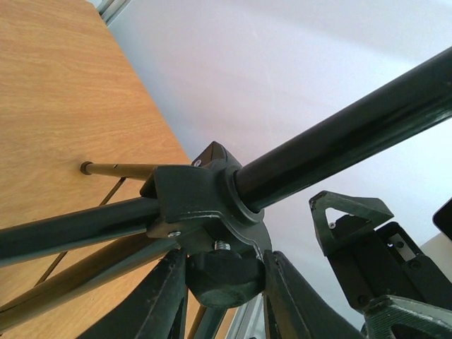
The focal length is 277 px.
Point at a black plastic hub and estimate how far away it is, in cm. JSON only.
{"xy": [204, 205], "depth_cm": 9.5}
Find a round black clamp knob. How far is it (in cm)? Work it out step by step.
Position in the image: (224, 273)
Edge pixels: (186, 279), (265, 279)
Apparent span = 265 - 186 = 79 px
Physical span ≈ 2.5 cm
Depth = focal length × physical span / apparent span = 277 × 2.5 / 79 = 8.8 cm
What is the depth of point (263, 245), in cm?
11.4
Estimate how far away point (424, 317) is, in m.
0.135
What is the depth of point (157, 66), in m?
0.652
